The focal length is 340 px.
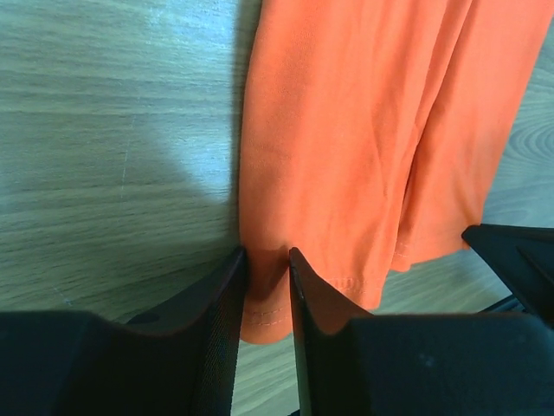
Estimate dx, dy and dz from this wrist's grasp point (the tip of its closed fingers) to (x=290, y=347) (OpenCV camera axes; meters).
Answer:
(0.013, 0.061, 0.050)

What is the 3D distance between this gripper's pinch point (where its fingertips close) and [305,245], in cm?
2.5

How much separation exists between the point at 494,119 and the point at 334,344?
9.55 inches

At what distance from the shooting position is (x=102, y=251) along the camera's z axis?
0.385 ft

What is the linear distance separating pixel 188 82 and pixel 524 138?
0.916 ft

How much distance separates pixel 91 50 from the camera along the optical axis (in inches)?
3.75

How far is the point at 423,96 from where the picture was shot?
0.180 metres

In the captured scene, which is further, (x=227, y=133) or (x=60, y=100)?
(x=227, y=133)

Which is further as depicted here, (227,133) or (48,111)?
(227,133)

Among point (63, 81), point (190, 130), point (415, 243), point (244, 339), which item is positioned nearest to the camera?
point (63, 81)

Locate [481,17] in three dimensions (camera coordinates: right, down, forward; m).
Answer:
(0.109, -0.104, 0.180)

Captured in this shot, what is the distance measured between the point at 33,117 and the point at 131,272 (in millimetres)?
60

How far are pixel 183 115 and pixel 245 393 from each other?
0.510 feet

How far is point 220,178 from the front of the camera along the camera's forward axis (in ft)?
0.436

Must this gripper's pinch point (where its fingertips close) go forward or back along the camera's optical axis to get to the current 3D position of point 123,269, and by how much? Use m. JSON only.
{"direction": "back", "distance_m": 0.025}

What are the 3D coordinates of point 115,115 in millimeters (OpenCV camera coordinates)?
(-51, -30, 104)

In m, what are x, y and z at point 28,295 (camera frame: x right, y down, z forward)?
(-0.082, 0.027, 0.109)

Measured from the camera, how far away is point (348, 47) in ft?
0.461

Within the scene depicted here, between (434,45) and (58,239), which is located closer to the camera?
(58,239)

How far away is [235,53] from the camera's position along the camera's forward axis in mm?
118

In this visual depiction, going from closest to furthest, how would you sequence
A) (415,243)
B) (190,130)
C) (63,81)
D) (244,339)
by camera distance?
(63,81), (190,130), (244,339), (415,243)

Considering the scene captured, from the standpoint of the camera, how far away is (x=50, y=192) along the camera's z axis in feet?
0.335

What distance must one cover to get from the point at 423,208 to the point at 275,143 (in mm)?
122

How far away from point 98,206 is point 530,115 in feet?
1.010

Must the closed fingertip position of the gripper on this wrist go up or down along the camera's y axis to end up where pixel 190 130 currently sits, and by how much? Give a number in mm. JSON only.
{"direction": "up", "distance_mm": 47}

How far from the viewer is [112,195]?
4.44 inches

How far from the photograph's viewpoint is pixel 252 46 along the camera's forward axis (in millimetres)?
121
